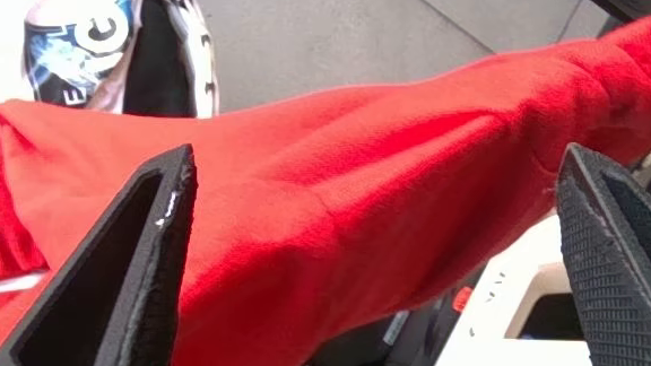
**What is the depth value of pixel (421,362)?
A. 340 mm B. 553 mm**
B. 553 mm

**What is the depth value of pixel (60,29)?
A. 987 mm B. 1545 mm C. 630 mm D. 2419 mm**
C. 630 mm

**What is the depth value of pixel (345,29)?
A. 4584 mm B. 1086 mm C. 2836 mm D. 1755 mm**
B. 1086 mm

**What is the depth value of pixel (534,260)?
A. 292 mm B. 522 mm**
B. 522 mm

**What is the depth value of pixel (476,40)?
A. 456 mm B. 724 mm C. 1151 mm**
C. 1151 mm

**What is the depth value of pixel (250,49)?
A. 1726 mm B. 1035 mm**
B. 1035 mm

